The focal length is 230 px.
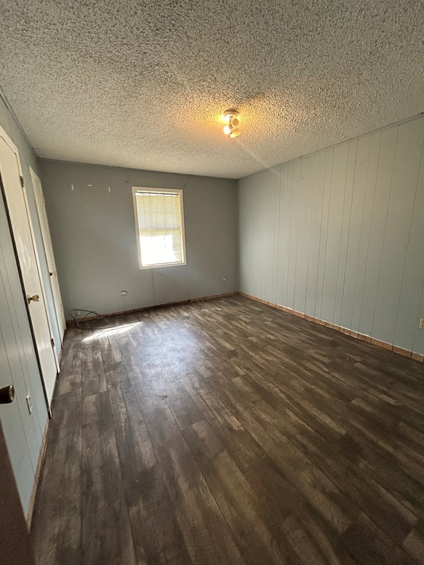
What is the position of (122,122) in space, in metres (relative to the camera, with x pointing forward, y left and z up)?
(2.20, 0.86, 1.55)

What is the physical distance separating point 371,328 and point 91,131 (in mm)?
3922

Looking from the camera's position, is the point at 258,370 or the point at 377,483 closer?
the point at 377,483

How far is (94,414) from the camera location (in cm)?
181

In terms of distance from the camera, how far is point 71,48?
51.1 inches

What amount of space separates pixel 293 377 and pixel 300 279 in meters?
1.89

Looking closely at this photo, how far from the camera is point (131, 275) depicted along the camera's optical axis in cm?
405

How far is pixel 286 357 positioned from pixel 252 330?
79 centimetres

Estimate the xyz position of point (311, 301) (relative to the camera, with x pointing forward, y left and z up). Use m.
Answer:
(3.54, -1.55, -0.30)

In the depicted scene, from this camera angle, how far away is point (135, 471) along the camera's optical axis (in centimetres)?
136

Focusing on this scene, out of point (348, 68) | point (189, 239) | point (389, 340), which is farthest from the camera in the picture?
point (189, 239)

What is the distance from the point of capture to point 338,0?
1.07 m

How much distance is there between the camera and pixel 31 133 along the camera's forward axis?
7.86ft

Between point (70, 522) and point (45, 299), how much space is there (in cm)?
177

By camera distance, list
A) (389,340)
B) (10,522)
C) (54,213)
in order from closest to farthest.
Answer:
1. (10,522)
2. (389,340)
3. (54,213)

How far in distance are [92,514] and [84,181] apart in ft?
12.7

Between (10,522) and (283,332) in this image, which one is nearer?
(10,522)

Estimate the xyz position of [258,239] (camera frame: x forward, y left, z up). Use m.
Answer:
(4.41, -0.91, 0.84)

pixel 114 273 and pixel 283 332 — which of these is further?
pixel 114 273

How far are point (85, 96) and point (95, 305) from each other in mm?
2916

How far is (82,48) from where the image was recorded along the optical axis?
1302 millimetres

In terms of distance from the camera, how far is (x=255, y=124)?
2.29 metres

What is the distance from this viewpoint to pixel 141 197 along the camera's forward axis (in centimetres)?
394
